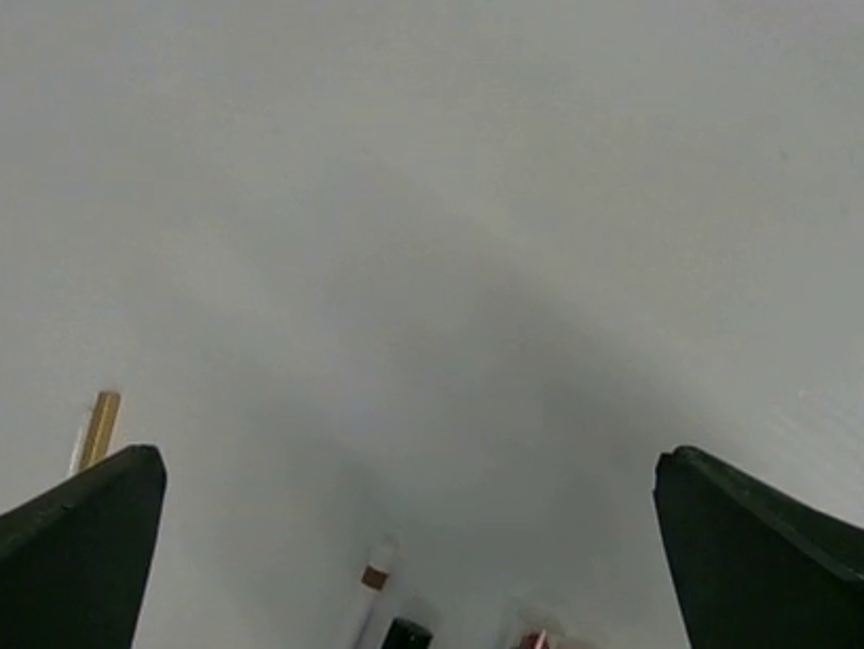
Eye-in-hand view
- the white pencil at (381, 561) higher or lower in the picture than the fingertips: lower
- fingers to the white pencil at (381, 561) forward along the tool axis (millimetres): 46
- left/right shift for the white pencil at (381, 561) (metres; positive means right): -0.011
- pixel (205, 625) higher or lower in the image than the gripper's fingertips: lower
